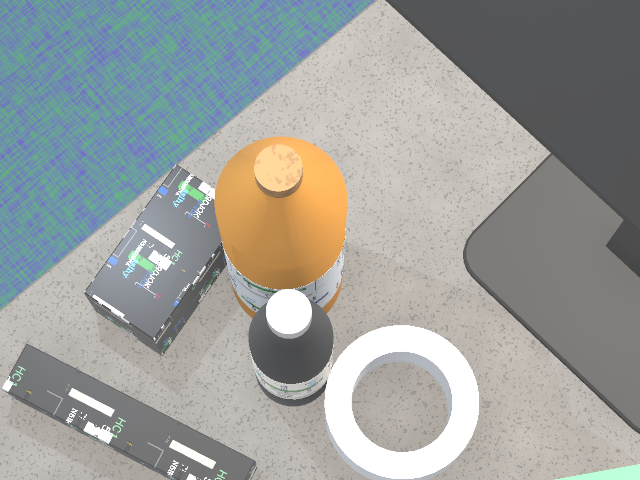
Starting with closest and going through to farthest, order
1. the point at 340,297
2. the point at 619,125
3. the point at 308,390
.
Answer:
the point at 619,125
the point at 308,390
the point at 340,297

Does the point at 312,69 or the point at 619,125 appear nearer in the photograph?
the point at 619,125

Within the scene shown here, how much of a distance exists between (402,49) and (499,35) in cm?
26.0

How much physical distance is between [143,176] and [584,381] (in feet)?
2.848

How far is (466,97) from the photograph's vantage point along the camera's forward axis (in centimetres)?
140.3

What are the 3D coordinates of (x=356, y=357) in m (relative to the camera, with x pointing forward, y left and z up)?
(1.304, -0.027, -0.088)

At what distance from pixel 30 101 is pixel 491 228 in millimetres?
895

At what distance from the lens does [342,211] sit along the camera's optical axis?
113.6 cm

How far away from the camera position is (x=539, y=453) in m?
1.336

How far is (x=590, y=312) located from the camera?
4.434 feet

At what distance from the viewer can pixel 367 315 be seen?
136.1cm

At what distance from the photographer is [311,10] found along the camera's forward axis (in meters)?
2.129

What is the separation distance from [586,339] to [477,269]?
0.100 metres

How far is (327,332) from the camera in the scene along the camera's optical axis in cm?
120.5

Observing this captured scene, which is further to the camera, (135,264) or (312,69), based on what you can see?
(312,69)

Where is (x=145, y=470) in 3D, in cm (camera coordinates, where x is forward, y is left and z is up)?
(133.2, 13.4, -17.7)

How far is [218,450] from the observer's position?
128.7 centimetres
